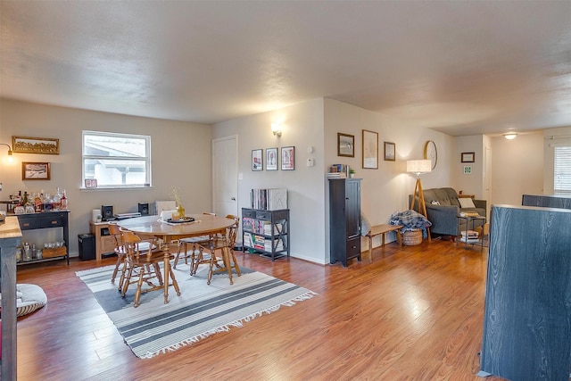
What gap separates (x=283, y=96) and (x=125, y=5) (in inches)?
98.8

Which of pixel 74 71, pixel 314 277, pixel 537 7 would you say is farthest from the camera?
pixel 314 277

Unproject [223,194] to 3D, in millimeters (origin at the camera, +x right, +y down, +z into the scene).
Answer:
(-1283, 74, 6391)

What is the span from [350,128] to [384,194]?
5.32 ft

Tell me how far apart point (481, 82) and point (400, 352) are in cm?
324

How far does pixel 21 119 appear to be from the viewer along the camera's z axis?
452 cm

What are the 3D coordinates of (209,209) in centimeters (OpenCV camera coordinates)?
(-164, 40, 664)

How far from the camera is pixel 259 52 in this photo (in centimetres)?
275

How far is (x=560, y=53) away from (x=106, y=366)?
4507 millimetres

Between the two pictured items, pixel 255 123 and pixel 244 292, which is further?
pixel 255 123

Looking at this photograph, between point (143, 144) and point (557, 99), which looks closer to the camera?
point (557, 99)

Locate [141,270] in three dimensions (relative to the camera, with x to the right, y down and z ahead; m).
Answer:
(-1.50, 0.84, 3.22)

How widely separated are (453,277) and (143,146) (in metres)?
5.49

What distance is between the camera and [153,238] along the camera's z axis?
3.29 meters

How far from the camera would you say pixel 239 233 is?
5.95m

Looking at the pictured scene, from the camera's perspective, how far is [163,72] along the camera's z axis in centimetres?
327

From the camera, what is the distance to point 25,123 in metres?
4.55

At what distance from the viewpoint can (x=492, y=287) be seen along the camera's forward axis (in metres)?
2.02

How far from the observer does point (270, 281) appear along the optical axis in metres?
3.74

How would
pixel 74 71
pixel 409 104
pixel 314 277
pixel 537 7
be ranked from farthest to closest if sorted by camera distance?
pixel 409 104, pixel 314 277, pixel 74 71, pixel 537 7

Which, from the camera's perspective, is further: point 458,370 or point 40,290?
point 40,290

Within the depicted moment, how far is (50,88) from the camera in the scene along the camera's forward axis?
3805mm

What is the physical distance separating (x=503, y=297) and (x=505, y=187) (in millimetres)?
8160
